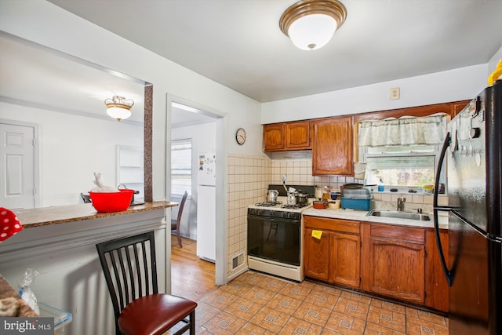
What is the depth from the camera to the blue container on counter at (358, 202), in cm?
286.9
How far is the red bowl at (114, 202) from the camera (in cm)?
151.0
